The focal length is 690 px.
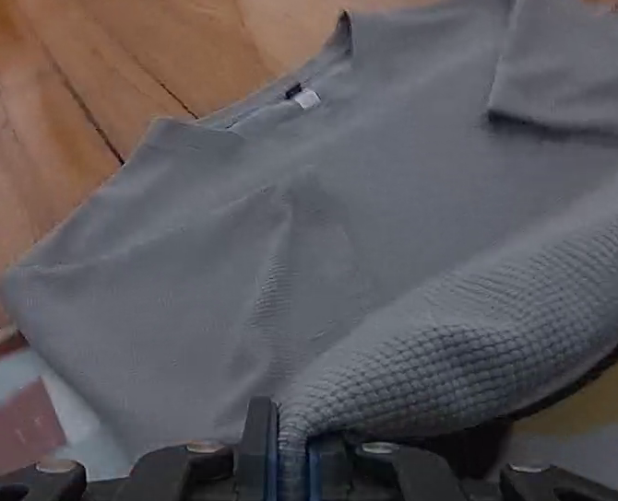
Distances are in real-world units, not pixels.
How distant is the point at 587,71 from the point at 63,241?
1.209 ft

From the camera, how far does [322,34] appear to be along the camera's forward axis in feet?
1.86

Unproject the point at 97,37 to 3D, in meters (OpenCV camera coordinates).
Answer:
(-0.216, -0.221, 0.662)

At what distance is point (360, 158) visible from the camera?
423 mm

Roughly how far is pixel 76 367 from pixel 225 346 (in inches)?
3.26

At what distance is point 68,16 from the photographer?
721 millimetres

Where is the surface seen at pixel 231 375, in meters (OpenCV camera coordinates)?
(-0.037, 0.060, 0.325)

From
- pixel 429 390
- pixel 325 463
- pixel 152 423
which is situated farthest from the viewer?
pixel 152 423

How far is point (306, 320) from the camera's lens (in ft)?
1.13

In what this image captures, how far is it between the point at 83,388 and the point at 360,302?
0.489ft

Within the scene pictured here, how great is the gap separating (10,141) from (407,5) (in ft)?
1.20

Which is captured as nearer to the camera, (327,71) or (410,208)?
(410,208)

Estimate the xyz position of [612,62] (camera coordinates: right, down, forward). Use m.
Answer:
(0.215, -0.135, 0.443)

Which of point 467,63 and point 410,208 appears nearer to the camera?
point 410,208

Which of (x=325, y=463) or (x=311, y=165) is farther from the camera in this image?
(x=311, y=165)

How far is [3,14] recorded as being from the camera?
78.4 cm

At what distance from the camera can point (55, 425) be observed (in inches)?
13.04

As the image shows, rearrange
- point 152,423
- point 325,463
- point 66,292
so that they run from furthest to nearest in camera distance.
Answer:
1. point 66,292
2. point 152,423
3. point 325,463

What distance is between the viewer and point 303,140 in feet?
1.48

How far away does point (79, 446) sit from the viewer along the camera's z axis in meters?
0.32

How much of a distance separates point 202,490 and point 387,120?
1.250 ft

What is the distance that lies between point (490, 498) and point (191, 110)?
1.550ft

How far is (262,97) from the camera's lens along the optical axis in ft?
1.65
